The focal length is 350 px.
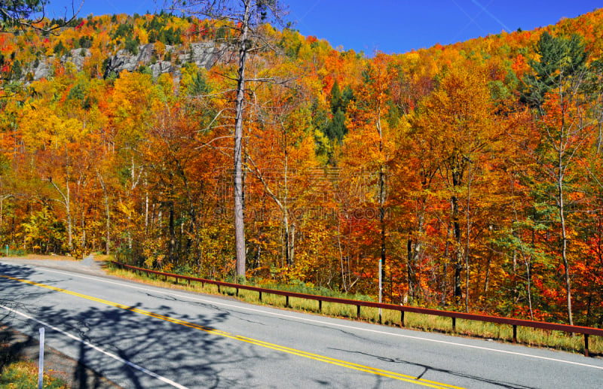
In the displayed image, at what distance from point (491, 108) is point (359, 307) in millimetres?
13890

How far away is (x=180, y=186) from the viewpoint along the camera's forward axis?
2492 cm

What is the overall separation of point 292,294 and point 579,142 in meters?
12.5

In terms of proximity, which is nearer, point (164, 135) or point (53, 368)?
point (53, 368)

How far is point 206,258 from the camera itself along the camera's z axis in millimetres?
24344

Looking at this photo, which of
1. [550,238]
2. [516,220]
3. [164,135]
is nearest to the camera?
[516,220]

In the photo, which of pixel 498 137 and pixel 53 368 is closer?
pixel 53 368

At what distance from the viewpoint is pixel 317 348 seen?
27.5ft

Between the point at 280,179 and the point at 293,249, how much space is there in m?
4.81

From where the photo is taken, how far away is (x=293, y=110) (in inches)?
805

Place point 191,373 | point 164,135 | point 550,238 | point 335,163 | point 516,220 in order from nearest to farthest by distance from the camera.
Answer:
point 191,373 < point 516,220 < point 550,238 < point 164,135 < point 335,163

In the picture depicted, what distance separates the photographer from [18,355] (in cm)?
810

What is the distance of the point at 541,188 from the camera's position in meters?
17.8

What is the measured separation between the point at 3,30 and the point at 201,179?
16576mm

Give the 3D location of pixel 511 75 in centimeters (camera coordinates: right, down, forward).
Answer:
(2940, -1668, 4838)

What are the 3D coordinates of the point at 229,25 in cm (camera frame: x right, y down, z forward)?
(-334, -786, 1602)

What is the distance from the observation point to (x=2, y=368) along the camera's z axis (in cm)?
707

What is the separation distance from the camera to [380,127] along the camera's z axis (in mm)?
20703

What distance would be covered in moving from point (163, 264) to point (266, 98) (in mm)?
16668

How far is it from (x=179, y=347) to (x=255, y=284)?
9.30 meters

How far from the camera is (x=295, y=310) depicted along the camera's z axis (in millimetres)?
13336

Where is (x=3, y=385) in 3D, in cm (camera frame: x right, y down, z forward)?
(-538, 346, 623)

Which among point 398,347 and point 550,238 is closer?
point 398,347
